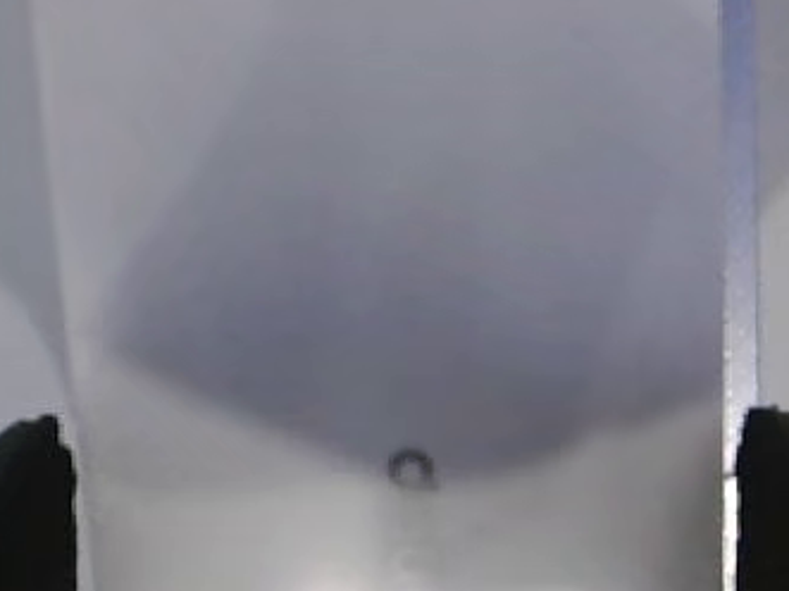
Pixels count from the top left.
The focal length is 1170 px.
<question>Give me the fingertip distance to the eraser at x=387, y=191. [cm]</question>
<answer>3 centimeters</answer>
